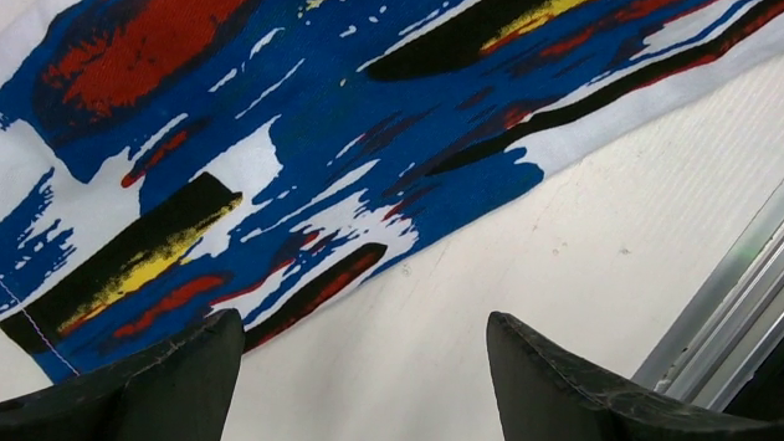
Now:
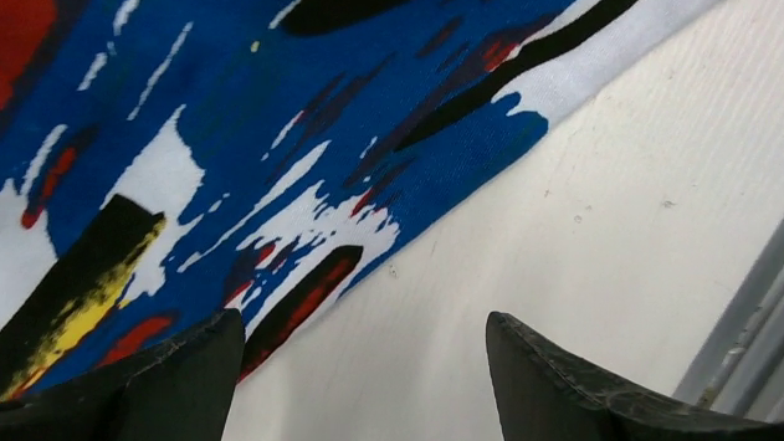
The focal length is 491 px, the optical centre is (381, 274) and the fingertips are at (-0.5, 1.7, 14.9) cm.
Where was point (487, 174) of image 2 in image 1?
[492, 205]
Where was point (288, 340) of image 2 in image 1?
[314, 312]
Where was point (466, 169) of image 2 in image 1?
[476, 199]
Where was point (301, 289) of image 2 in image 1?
[332, 271]
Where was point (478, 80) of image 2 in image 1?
[498, 133]
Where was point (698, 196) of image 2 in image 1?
[648, 249]
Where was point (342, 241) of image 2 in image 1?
[371, 239]
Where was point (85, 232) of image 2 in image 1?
[169, 198]
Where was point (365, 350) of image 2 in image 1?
[373, 331]
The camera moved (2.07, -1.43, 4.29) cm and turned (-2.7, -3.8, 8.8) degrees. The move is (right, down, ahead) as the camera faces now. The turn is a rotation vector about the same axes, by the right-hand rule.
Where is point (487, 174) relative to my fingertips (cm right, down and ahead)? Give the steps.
Match in image 1: (492, 205)
Lens distortion: small
Without the rotation = (492, 205) rotated by (2.7, 3.8, -8.8) degrees = (514, 161)
Shift in x = 514 - 487 = 27 px
Pixels from centre = 514 - 381 = 133 px
Depth = (focal length × move right - pixels from centre × move ahead) / shift = (491 × 2.07 - 133 × 4.29) / 27 = (1016.37 - 570.57) / 27 = 445.8 / 27 = 16.5 cm
Right of the camera = (x - centre x) × depth / focal length = (487 - 381) × 16.5 / 491 = 3.6 cm
Down from the camera = (y - centre y) × depth / focal length = (174 - 274) × 16.5 / 491 = -3.4 cm
From the fingertips = (right, down, depth) - fingertips = (3.6, -3.4, 16.5) - (-0.5, 1.7, 14.9) = (4.1, -5.1, 1.6) cm
Between the fingers? no
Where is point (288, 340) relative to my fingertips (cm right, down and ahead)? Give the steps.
Match in image 1: (314, 312)
Lens distortion: small
Without the rotation = (314, 312) rotated by (2.7, 3.8, -8.8) degrees = (352, 296)
Shift in x = 352 - 288 = 64 px
Pixels from centre = 352 - 381 = -29 px
Depth = (focal length × move right - pixels from centre × move ahead) / shift = (491 × 2.07 - (-29) × 4.29) / 64 = (1016.37 - (-124.41)) / 64 = 1140.78 / 64 = 17.8 cm
Right of the camera = (x - centre x) × depth / focal length = (288 - 381) × 17.8 / 491 = -3.4 cm
Down from the camera = (y - centre y) × depth / focal length = (340 - 274) × 17.8 / 491 = 2.4 cm
From the fingertips = (right, down, depth) - fingertips = (-3.4, 2.4, 17.8) - (-0.5, 1.7, 14.9) = (-2.9, 0.7, 2.9) cm
Between the fingers? no
